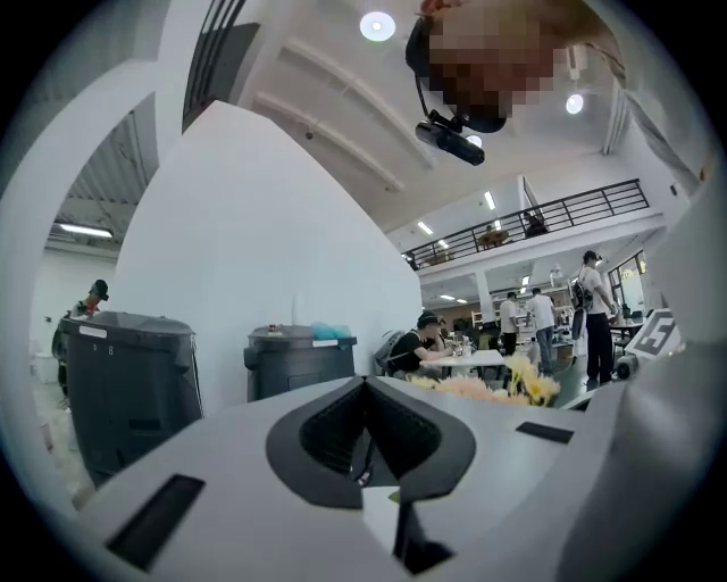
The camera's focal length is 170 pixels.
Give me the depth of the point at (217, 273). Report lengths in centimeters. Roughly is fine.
111 cm
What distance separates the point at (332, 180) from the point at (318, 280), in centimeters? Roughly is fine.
155 cm
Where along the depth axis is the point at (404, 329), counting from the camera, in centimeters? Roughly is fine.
276 cm
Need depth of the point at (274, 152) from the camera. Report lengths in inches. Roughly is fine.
62 in
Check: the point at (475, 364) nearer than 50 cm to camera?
no
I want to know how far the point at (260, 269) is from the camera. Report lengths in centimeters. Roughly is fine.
137 cm
